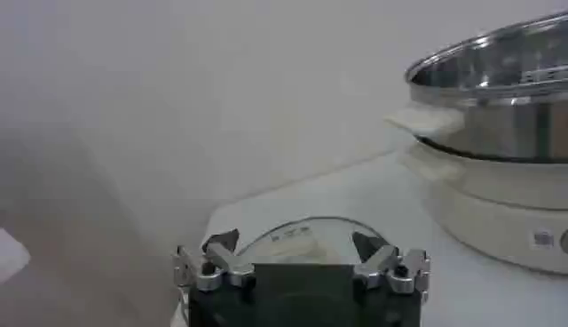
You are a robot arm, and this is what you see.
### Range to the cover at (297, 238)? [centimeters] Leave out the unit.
50.2

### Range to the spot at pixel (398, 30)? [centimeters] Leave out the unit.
57.6

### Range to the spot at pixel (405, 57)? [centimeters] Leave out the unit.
59.5

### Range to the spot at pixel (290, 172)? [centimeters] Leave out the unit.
71.2

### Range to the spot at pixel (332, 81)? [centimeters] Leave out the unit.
62.0

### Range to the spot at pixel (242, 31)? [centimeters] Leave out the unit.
58.6

